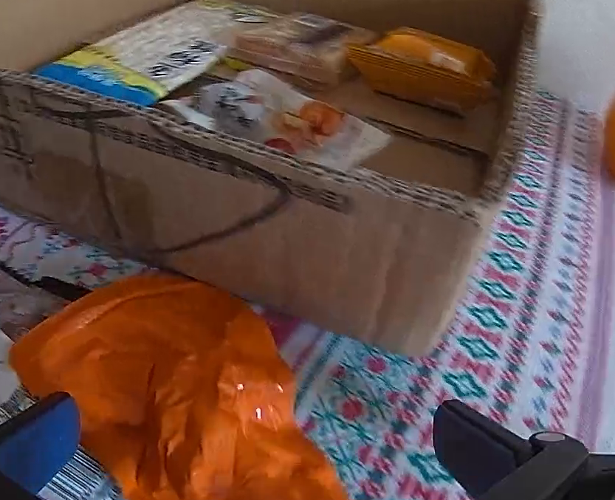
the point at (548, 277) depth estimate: 0.226 m
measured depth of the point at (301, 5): 0.358 m
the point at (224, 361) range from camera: 0.142 m
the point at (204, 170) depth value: 0.150 m
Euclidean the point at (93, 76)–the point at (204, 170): 0.131 m
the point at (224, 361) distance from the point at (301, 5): 0.294 m
